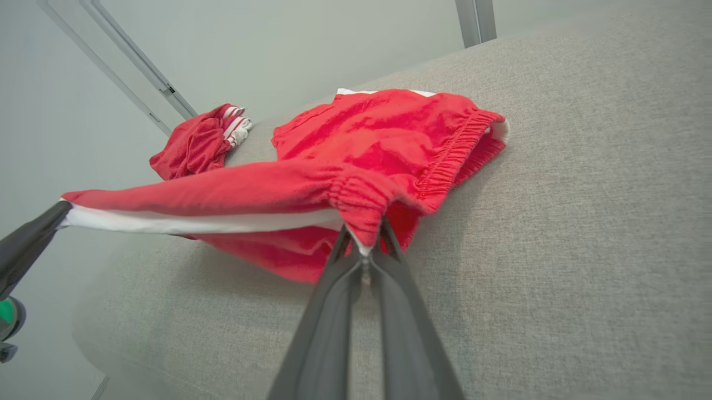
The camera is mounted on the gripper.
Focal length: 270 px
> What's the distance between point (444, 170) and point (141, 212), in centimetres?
I get 18.8 cm.
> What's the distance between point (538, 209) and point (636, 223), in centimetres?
I get 4.6 cm.
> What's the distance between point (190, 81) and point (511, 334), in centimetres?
I get 112.9 cm.
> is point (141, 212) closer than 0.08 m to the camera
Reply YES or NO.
NO
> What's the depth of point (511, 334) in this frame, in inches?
It's 5.5 in away.
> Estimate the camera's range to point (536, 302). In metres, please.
Looks like 0.141 m.
